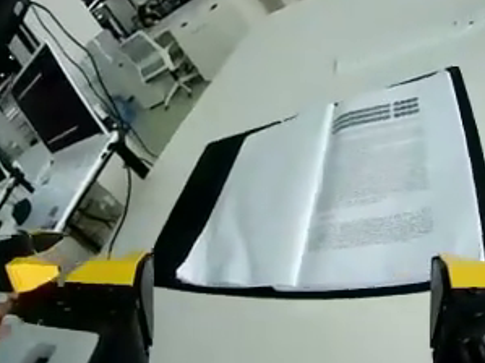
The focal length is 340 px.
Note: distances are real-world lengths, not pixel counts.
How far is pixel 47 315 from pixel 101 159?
58.5 centimetres

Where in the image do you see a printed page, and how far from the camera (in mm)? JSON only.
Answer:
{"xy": [393, 178], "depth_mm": 347}

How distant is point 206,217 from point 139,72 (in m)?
3.244

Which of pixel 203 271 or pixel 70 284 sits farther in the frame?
pixel 203 271

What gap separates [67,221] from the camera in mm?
576

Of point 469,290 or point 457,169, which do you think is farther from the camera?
point 457,169

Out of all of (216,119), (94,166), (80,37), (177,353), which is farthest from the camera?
(80,37)

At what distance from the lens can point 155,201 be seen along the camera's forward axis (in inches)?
26.67

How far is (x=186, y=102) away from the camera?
330.4cm

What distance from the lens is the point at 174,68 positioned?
3190 millimetres

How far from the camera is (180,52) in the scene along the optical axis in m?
3.298

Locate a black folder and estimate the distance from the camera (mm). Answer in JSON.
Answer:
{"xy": [198, 193], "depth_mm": 594}

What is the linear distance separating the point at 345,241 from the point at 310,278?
0.050 meters

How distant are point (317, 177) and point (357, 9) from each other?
562 mm

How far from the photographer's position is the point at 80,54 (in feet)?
12.722

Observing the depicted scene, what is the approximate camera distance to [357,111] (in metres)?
0.457

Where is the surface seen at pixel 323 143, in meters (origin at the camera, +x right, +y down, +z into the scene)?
(0.111, -0.051, 0.458)

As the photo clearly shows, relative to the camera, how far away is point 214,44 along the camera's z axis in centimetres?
273.6

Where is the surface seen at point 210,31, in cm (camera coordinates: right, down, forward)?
(-29.5, -123.9, 266.5)
